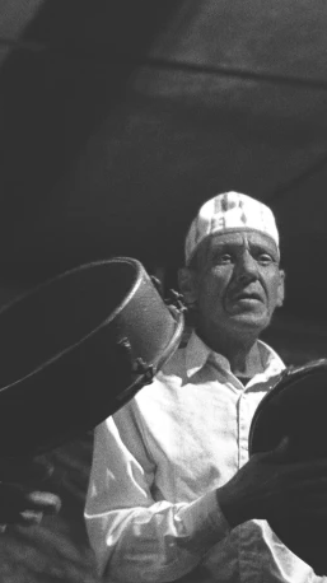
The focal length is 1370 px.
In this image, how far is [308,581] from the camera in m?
2.93

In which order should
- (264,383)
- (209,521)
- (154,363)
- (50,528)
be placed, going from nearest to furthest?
(154,363) < (209,521) < (264,383) < (50,528)

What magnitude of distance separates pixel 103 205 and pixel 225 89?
64 centimetres

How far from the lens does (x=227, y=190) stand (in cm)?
495

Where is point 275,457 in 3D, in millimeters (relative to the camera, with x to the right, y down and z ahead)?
(201, 298, 2447)

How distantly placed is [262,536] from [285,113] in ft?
6.80

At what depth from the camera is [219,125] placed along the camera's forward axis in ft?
15.3

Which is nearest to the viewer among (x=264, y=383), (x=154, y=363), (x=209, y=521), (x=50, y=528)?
(x=154, y=363)

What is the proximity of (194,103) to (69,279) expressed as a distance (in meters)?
2.23

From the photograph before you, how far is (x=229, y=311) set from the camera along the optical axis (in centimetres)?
322

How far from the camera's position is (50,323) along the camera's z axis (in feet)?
8.06

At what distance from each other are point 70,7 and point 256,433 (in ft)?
6.83

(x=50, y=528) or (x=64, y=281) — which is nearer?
(x=64, y=281)

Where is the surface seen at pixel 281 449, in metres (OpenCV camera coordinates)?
(0.21, 0.28, 2.43)

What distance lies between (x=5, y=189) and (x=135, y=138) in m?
0.48

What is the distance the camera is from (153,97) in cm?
453

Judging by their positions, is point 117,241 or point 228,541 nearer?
point 228,541

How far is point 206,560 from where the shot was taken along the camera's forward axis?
285 cm

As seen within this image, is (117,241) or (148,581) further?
(117,241)

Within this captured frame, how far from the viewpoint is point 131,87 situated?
450 cm

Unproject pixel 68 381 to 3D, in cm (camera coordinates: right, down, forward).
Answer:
(-14, 13, 202)

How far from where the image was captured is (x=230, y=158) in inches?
189

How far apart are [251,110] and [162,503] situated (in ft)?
6.74
